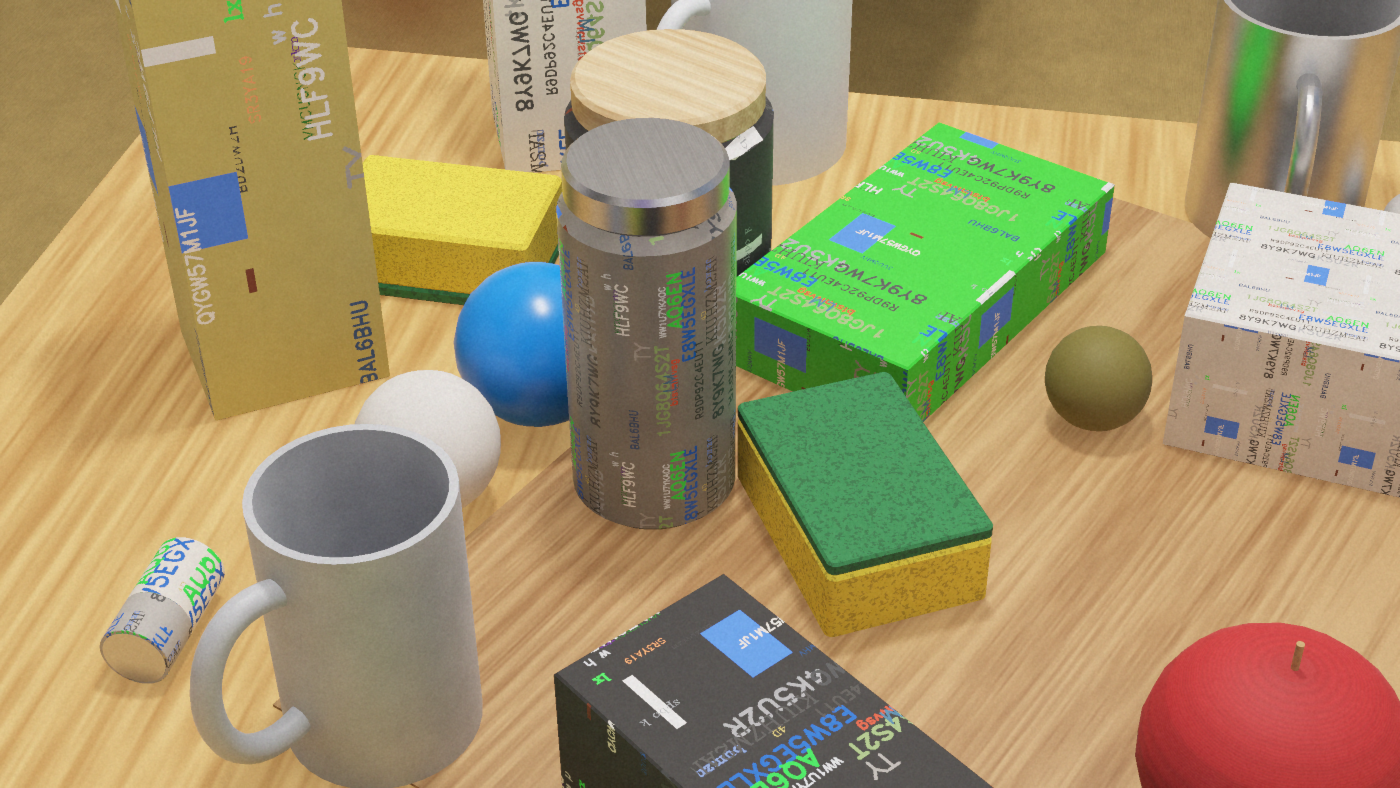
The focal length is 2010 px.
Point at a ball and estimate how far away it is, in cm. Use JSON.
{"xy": [516, 344], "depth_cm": 78.0}
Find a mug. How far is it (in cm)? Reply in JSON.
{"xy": [1293, 100], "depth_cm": 86.8}
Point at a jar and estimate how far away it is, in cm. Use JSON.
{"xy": [649, 320], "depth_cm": 70.6}
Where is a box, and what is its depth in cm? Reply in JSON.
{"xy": [921, 269], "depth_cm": 84.6}
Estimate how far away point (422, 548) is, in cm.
62.0
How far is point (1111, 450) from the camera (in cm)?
81.0
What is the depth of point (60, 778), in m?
0.679
